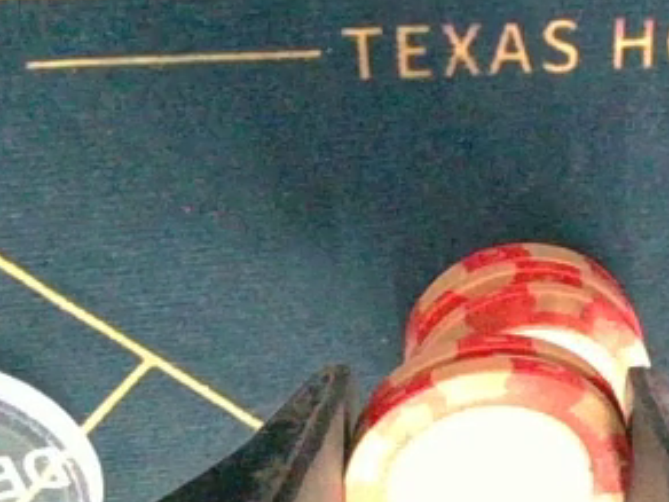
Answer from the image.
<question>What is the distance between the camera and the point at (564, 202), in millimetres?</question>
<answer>155 mm</answer>
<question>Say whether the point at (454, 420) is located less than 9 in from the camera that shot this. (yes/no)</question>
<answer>Yes</answer>
